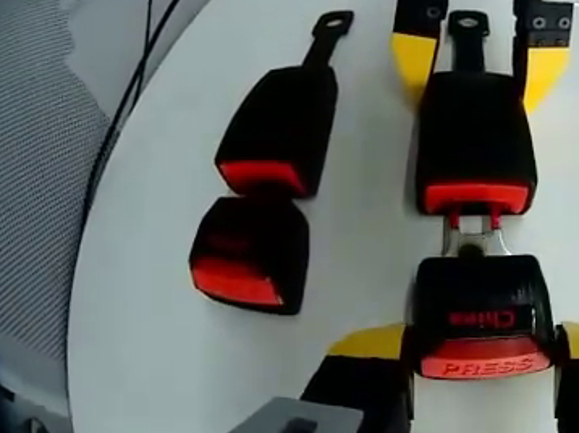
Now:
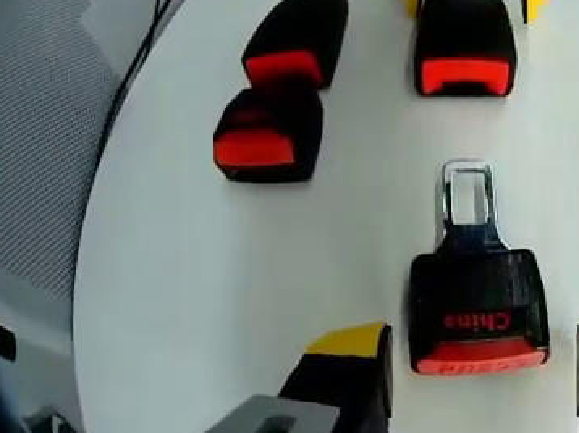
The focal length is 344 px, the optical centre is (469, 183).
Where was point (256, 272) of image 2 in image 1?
[249, 402]
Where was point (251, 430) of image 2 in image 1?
on the gripper
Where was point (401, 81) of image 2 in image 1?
[401, 190]
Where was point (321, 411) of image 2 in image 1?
on the gripper
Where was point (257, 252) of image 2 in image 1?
[249, 383]
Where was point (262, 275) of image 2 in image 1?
[256, 407]
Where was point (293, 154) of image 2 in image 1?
[276, 294]
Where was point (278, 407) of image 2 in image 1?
on the gripper
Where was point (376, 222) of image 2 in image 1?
hidden
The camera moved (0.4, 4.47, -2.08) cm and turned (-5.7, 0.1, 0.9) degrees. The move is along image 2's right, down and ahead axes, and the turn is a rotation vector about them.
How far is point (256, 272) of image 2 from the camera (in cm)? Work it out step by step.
Same point in image 1: (249, 402)
Lens distortion: too large to triangulate
Estimated depth ≈ 13.1 cm
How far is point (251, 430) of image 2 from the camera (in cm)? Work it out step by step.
Same point in image 1: it moves with the camera, so can't triangulate
Estimated depth ≈ 4.8 cm
